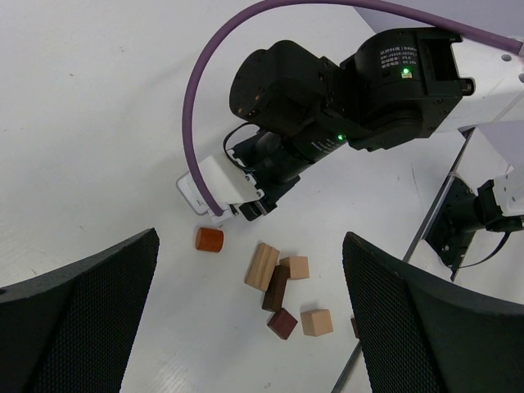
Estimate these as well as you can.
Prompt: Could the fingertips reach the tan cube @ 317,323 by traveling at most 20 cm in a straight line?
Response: No.

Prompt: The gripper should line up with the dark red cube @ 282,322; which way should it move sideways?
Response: right

